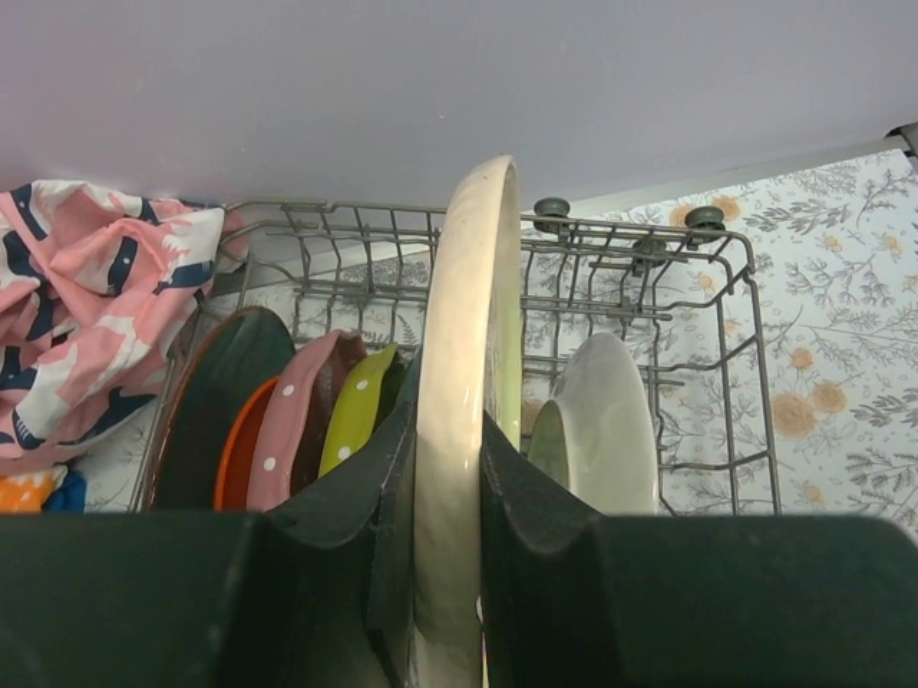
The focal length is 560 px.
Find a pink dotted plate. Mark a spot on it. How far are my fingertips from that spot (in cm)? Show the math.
Where the fingertips would meet: at (442, 417), depth ≈ 14.9 cm
Pink dotted plate: at (291, 436), depth ≈ 27.7 cm
Ahead = object depth − fingertip depth = 27.7 − 14.9 = 12.8 cm
Right of the fingertips ≈ -7.5 cm
Down from the fingertips ≈ 2.5 cm
Straight-line distance = √(ahead² + right² + down²) = √(12.8² + (-7.5)² + 2.5²) = 15.0 cm
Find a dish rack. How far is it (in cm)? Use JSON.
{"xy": [674, 290], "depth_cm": 52.2}
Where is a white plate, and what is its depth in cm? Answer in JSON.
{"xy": [594, 443], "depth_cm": 28.4}
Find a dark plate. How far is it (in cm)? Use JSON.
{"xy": [247, 351], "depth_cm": 33.4}
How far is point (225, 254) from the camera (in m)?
0.480
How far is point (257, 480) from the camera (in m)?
0.273
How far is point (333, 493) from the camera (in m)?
0.087
